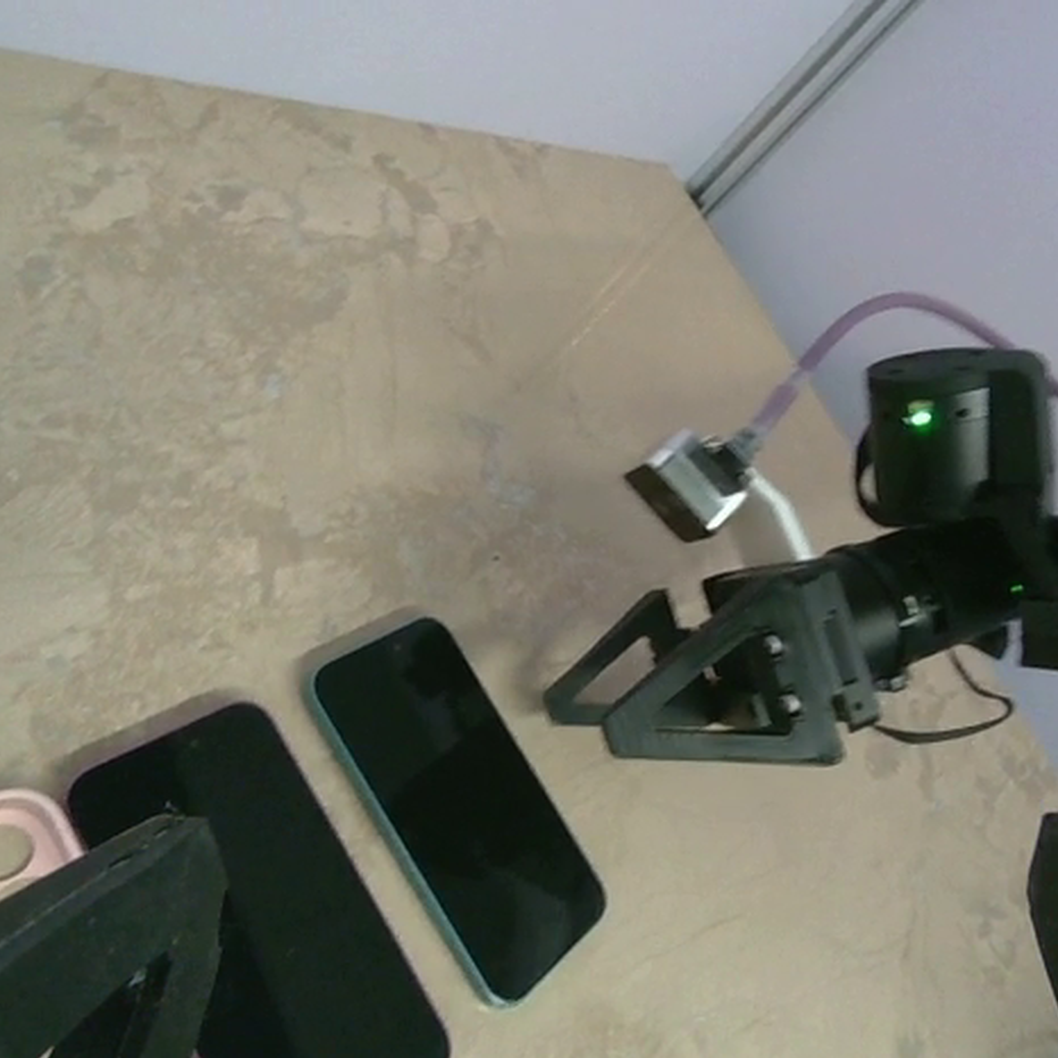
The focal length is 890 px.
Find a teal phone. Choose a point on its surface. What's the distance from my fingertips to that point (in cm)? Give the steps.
Where the fingertips would meet: pixel (623, 861), depth ≈ 9.5 cm
Teal phone: pixel (455, 800), depth ≈ 34.6 cm
Forward = object depth - fingertip depth = 34.6 - 9.5 = 25.1 cm
Right of the fingertips ≈ -6.2 cm
Down from the fingertips ≈ 6.5 cm
Straight-line distance = sqrt(forward^2 + right^2 + down^2) = sqrt(25.1^2 + (-6.2)^2 + 6.5^2) = 26.7 cm
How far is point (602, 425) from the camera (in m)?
0.538
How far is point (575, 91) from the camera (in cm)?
62.9
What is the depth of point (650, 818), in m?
0.415
